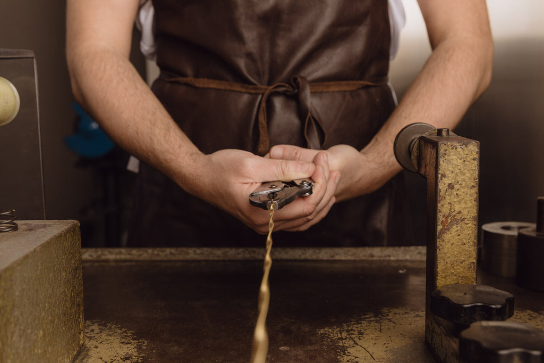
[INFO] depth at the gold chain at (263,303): 0.86 m.
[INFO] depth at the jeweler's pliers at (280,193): 1.02 m.
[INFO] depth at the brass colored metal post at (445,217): 0.94 m.
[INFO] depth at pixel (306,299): 1.11 m.
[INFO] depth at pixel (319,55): 1.49 m.
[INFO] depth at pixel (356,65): 1.51 m.
